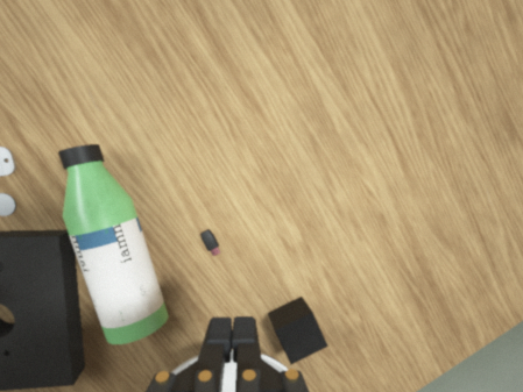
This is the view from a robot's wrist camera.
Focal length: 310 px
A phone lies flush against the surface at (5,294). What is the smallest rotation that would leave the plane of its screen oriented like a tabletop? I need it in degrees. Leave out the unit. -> 0
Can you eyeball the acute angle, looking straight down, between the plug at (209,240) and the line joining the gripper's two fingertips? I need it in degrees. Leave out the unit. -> 65
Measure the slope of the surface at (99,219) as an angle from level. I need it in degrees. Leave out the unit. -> 15
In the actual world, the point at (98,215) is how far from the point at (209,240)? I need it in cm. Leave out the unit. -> 9.7
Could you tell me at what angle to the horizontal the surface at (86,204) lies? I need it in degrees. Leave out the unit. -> 23
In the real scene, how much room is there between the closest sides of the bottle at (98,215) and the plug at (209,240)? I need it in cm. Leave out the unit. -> 4.8
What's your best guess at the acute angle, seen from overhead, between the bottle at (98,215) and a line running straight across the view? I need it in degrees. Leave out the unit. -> 77
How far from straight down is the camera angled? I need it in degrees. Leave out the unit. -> 10
